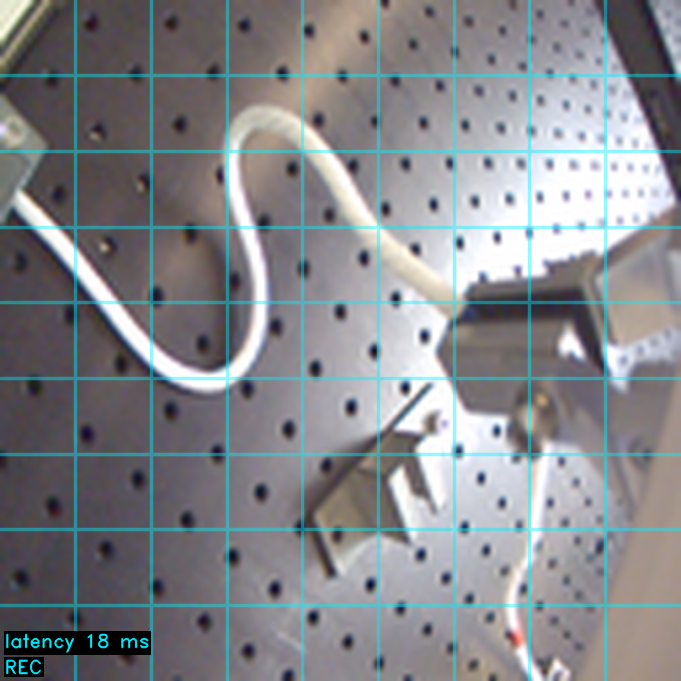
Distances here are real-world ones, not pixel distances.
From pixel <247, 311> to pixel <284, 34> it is 0.103 m.
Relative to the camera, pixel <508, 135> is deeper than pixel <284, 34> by 0.093 m.
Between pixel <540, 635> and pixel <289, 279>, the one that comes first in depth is pixel <289, 279>.
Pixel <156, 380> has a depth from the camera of 0.221 m.
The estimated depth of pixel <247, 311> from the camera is 0.244 m.
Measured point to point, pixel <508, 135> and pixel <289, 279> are 0.179 m apart.
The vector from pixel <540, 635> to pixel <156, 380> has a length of 0.298 m.
